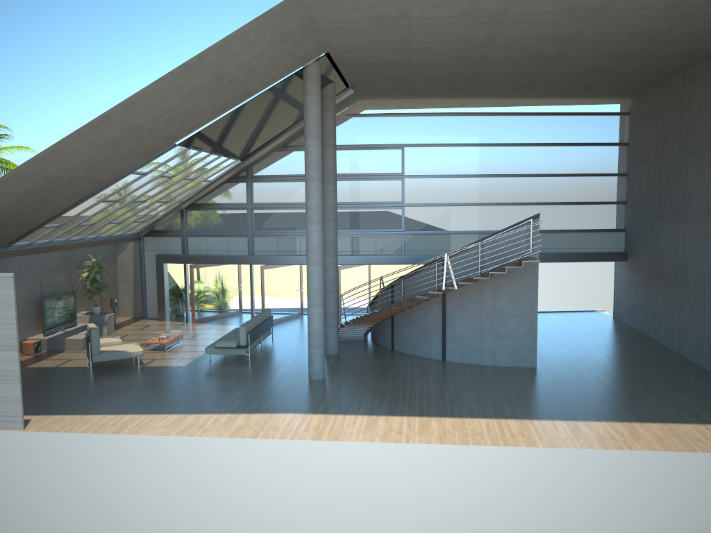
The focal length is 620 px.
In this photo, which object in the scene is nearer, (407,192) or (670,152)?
(670,152)

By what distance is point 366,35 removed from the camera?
1184cm

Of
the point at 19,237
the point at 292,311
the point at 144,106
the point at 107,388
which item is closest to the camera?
the point at 144,106

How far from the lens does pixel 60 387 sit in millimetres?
13329

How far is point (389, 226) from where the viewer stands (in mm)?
19632

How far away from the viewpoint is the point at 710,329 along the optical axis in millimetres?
14035

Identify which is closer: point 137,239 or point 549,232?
point 549,232

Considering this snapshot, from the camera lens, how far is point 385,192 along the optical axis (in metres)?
19.5

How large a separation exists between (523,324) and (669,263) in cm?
500

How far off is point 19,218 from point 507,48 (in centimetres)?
1084

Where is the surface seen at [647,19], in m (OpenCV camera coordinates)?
(5.22, -4.42, 11.00)

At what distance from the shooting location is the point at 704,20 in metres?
11.1

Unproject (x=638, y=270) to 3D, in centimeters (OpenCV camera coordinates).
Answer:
(860, 12, 1871)

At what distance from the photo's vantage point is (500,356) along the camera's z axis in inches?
576

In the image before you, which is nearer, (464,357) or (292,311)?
(464,357)

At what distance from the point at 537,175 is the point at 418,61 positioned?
23.7ft

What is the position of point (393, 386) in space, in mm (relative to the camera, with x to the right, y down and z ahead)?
(807, 2568, 13125)

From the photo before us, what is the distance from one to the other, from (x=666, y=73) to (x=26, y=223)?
51.8 feet

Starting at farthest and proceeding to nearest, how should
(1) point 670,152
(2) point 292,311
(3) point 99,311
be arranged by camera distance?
(2) point 292,311, (3) point 99,311, (1) point 670,152

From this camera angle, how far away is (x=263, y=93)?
13273mm

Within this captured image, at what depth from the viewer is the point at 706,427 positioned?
10584 millimetres

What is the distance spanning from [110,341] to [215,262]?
5.51 m

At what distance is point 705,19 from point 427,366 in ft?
29.6
